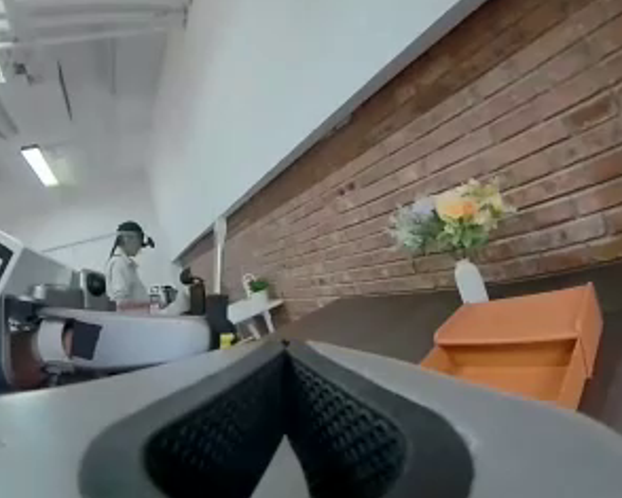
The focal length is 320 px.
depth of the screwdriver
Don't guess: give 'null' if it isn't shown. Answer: null
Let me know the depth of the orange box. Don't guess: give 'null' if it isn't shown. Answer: 40.8 centimetres
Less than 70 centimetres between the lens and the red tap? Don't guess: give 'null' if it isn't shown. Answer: null
